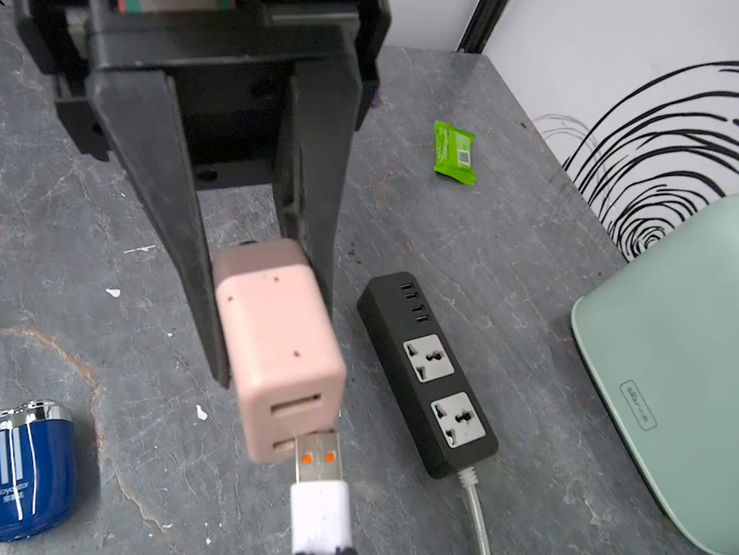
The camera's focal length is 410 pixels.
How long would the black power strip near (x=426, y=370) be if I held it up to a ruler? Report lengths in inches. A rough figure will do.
Somewhere around 6 inches.
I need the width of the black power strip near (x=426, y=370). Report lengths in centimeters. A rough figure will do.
Around 6 centimeters, I'd say.
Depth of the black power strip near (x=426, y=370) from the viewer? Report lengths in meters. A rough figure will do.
Its depth is about 0.33 meters.
